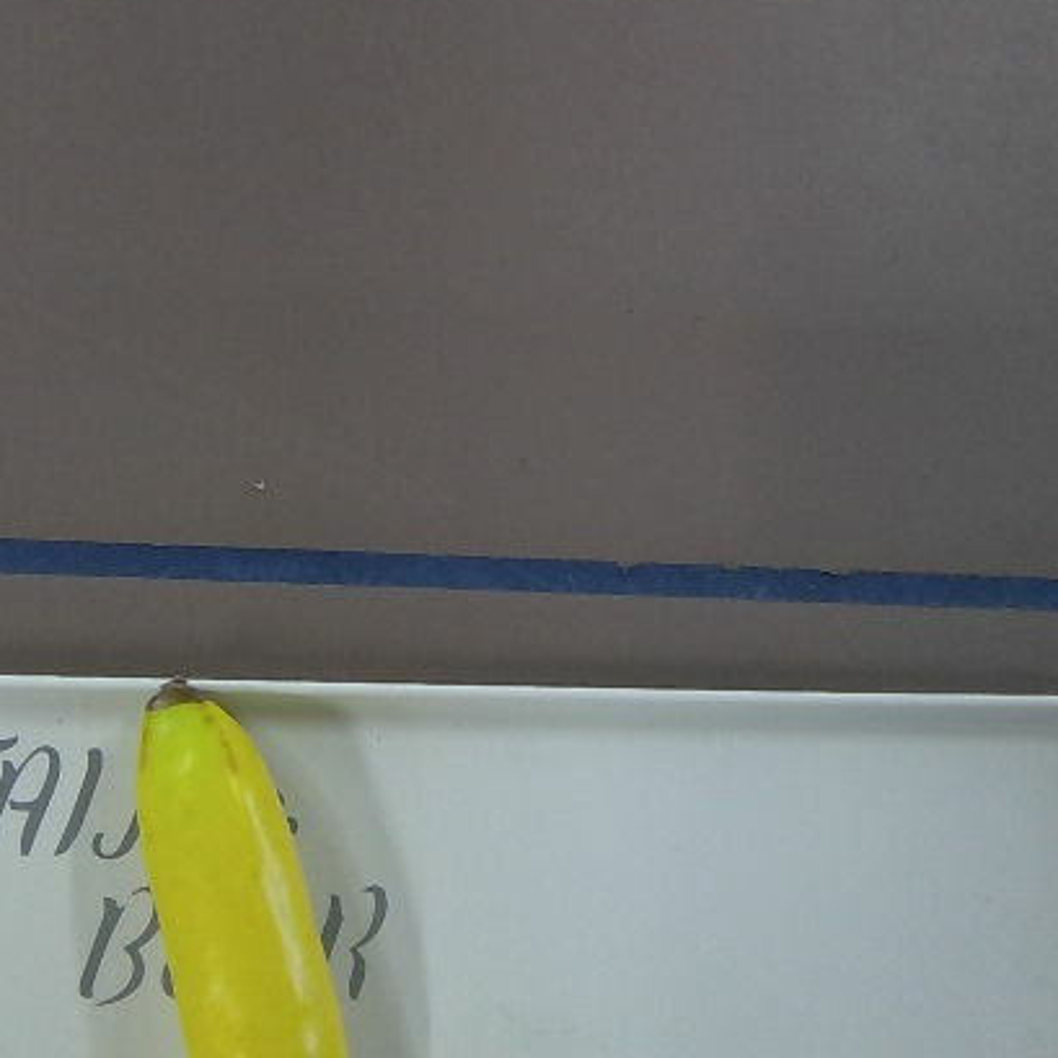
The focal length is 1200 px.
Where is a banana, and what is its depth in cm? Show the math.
Pixel: (226, 875)
Opposite edges: (154, 893), (295, 861)
Size in the image = sqrt((295 - 154)**2 + (893 - 861)**2) = 145 px
True size ~ 3.6 cm
Distance = focal length * true size / size in the image = 1200 * 3.6 / 145 = 29.8 cm
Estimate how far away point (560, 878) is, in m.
0.335
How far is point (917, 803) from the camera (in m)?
0.346
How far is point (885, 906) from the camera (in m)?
0.340
